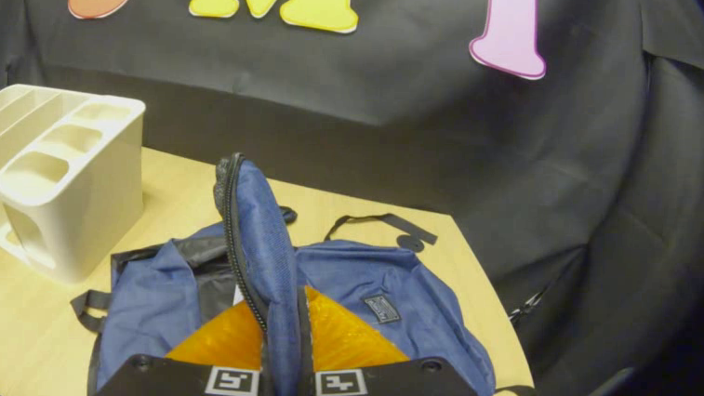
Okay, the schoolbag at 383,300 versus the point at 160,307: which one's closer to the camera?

the point at 160,307

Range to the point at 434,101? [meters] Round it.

0.52 m

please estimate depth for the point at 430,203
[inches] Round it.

27 in

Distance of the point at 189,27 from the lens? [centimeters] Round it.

45 cm

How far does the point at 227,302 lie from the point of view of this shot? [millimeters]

308 mm

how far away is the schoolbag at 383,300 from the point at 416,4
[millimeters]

556 mm

